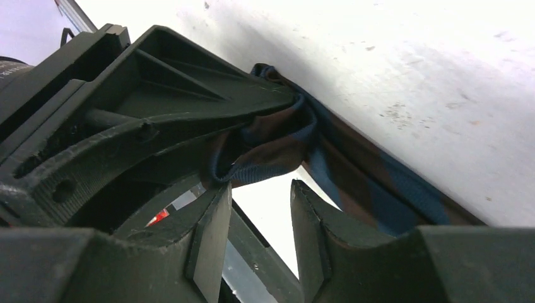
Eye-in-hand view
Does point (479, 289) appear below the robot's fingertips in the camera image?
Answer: yes
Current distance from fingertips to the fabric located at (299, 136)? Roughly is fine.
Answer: 3 centimetres
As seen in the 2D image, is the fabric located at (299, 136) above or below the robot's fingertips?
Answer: above
